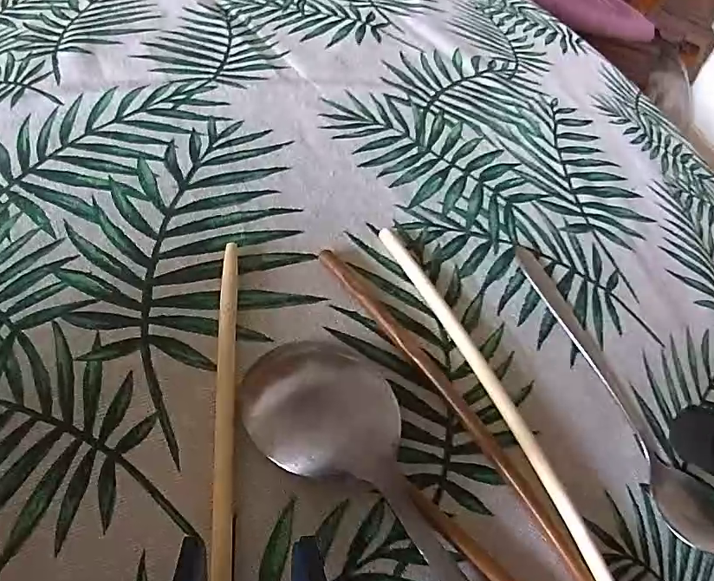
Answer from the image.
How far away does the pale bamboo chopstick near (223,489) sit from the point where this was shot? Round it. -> About 13 centimetres.
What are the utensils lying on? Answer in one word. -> Tablecloth
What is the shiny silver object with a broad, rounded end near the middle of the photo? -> It is a metal spoon.
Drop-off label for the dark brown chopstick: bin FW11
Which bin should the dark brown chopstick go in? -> Bin FW11
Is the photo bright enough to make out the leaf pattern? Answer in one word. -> Yes
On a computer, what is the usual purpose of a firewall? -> Blocking unwanted network traffic
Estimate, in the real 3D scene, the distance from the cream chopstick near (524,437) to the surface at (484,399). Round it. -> About 2 centimetres.
